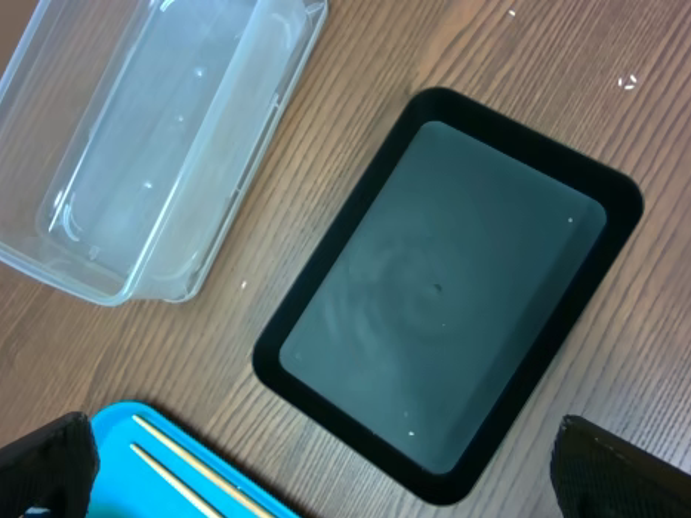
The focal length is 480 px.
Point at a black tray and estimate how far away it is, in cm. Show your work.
Location: (454, 249)
Endpoints: (346, 442), (541, 136)
Span in the image = √((541 − 346)² + (442 − 136)²) = 363 px
Actual span ≈ 27.9 cm
Distance from the camera = focal length × actual span / span in the image = 480 × 27.9 / 363 = 36.9 cm
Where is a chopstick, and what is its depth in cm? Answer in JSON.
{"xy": [196, 500], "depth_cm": 39.9}
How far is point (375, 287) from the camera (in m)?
0.397
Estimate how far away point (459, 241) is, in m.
0.388
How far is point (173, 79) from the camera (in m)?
0.463
